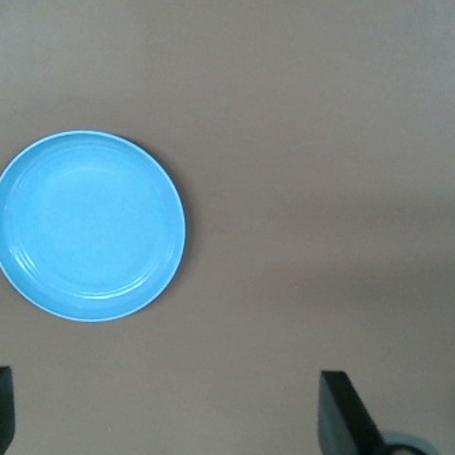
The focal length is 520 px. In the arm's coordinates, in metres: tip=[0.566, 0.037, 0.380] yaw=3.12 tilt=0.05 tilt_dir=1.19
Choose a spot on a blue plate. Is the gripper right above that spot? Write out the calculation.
Blue plate: pixel (86, 212)
Going straight down, the gripper lands at: (197, 193)
Offset right in the picture ≈ -0.115 m
Offset up in the picture ≈ -0.018 m
Picture right, in the arm's axes = (cos(yaw), sin(yaw)) = (cos(3.12), sin(3.12)) = (-1.000, 0.022)
Picture up, in the arm's axes = (-sin(yaw), cos(yaw)) = (-0.022, -1.000)
Move = offset right × picture right + offset up × picture up = -0.115 × (-1.000, 0.022) + (-0.018) × (-0.022, -1.000) = (0.115, 0.015) m
Target = tip + move = (0.566, 0.037) + (0.115, 0.015) = (0.681, 0.052) m
Length of the move = √(0.115² + 0.015²) = 0.116 m
Lined up (within 0.02 m)? 0.116 ≥ 0.02, so no
